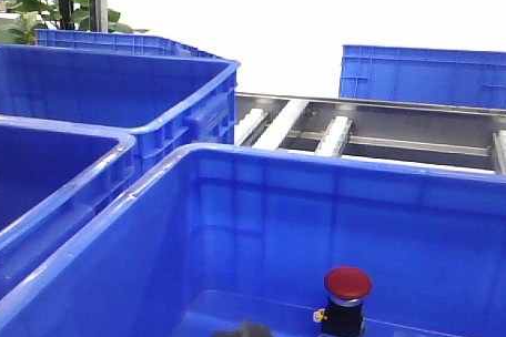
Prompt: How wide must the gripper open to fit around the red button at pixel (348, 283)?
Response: roughly 37 mm

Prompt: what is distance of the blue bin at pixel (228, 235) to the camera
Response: I'd estimate 501 mm.

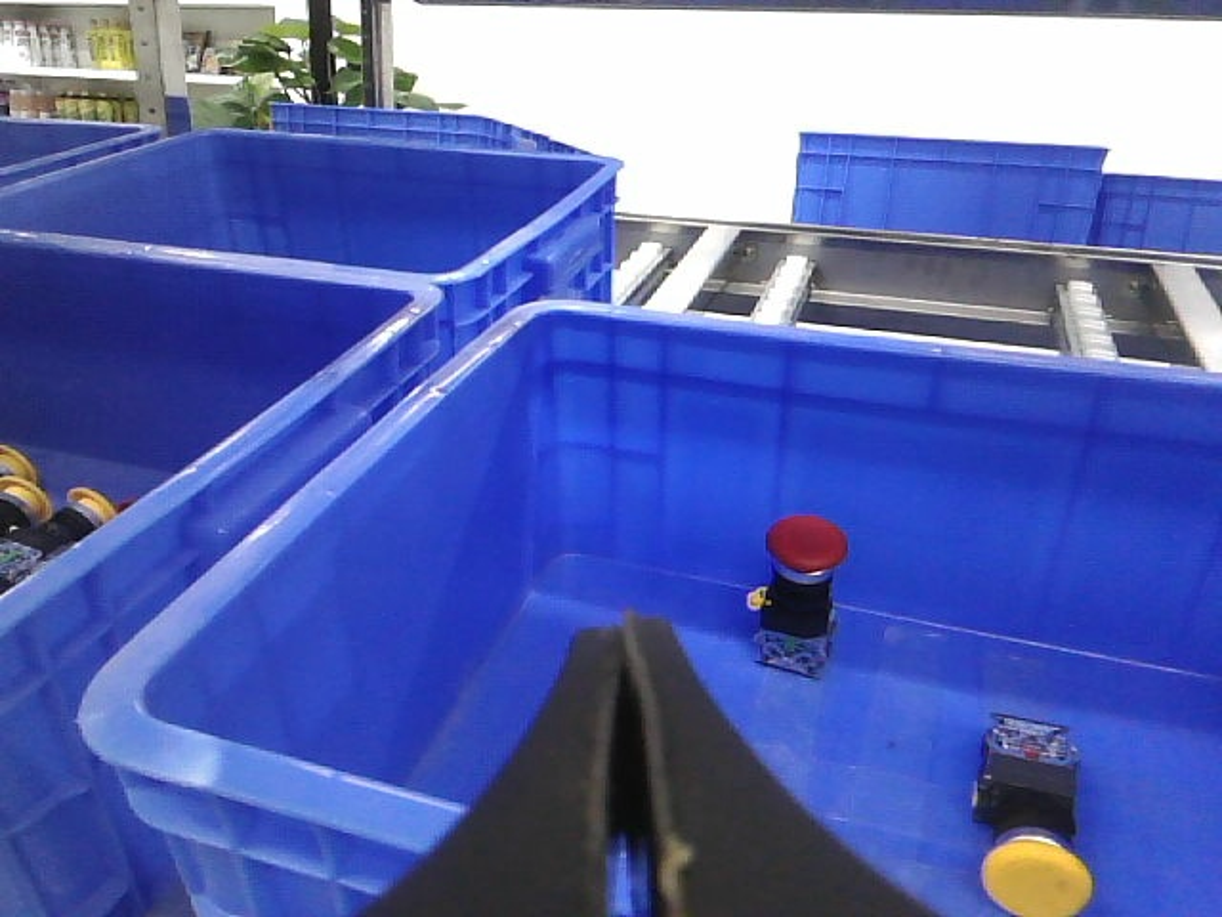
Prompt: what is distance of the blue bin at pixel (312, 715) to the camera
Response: I'd estimate 323 mm.

